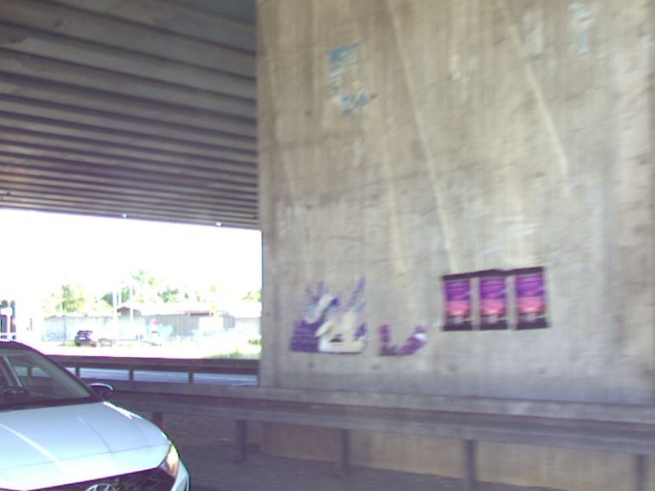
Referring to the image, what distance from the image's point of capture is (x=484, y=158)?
22.6 ft

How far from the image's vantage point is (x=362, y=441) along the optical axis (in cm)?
758

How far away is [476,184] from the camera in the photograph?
22.9 feet

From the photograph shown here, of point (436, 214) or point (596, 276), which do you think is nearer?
point (596, 276)

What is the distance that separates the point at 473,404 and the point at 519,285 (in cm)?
124

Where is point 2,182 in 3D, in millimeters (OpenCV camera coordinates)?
(-7819, -1441, 20975)

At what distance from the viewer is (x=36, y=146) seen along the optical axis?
1702 cm

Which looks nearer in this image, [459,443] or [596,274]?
[596,274]

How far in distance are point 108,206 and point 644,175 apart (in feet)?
67.1

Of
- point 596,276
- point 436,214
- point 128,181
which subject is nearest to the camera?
point 596,276

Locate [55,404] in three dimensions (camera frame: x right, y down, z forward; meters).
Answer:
(-1.86, 1.07, 5.84)

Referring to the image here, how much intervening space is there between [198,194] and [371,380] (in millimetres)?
15894

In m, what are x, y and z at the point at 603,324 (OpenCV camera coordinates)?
(2.03, 0.56, 6.13)

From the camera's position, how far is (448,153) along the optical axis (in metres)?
7.15

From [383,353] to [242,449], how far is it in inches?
90.8

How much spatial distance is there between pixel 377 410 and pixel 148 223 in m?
22.8

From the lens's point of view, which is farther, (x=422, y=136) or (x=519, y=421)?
(x=422, y=136)

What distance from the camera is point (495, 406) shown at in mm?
5639

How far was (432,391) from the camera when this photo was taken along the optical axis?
7.12m

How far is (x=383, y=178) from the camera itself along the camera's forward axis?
7.63 m

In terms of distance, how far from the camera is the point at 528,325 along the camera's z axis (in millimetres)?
6513

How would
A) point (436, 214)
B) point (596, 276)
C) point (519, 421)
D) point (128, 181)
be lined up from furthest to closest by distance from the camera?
1. point (128, 181)
2. point (436, 214)
3. point (596, 276)
4. point (519, 421)

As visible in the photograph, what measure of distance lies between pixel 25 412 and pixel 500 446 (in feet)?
11.6
